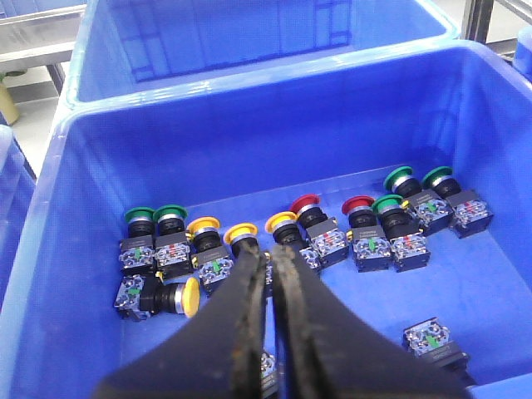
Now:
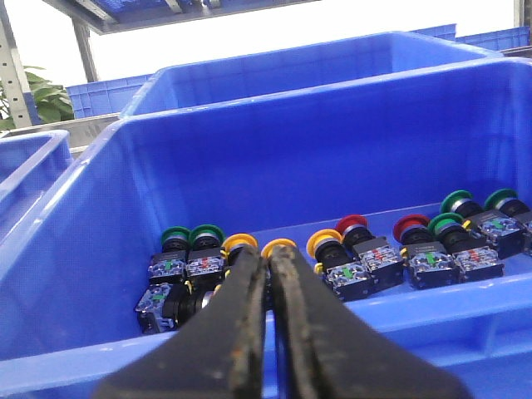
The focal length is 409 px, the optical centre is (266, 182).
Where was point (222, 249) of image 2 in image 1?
[187, 232]
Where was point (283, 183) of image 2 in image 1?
[242, 161]
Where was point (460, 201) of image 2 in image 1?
[402, 179]
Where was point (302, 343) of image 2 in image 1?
on the gripper
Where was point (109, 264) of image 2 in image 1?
[86, 285]
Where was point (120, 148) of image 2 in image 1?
[74, 152]
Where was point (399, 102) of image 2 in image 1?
[356, 87]
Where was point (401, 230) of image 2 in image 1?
[349, 209]
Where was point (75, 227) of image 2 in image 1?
[53, 279]
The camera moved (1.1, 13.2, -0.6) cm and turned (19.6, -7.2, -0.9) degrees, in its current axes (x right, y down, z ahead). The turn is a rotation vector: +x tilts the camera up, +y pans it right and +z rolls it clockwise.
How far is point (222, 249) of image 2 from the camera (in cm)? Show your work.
Same point in image 1: (187, 232)
Lens distortion: small
With the camera's turn undone = (187, 232) rotated by (-19.6, 7.2, 0.9) degrees = (232, 383)
Parallax in y = 383 − 249 = 134 px
Pixels from centre = 383 − 182 = 201 px
Depth = (focal length × move down − pixels from centre × move ahead) ÷ parallax = (409 × 13.2 − 201 × (-0.6)) ÷ 134 = (5398.8 − (-120.6)) ÷ 134 = 5519.4 ÷ 134 = 41.2 cm
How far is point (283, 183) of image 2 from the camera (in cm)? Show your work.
Same point in image 1: (242, 161)
Lens distortion: small
With the camera's turn undone = (242, 161) rotated by (-19.6, 7.2, 0.9) degrees = (293, 305)
Parallax in y = 305 − 183 = 122 px
Pixels from centre = 305 − 182 = 123 px
Depth = (focal length × move down − pixels from centre × move ahead) ÷ parallax = (409 × 13.2 − 123 × (-0.6)) ÷ 122 = (5398.8 − (-73.8)) ÷ 122 = 5472.6 ÷ 122 = 44.9 cm
